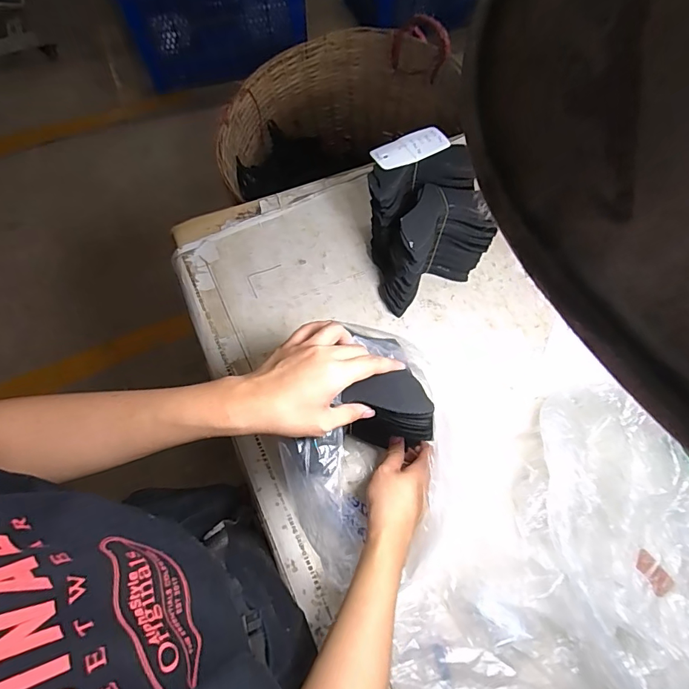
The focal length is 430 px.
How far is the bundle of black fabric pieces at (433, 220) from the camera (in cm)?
62.4
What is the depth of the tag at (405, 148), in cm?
58.2
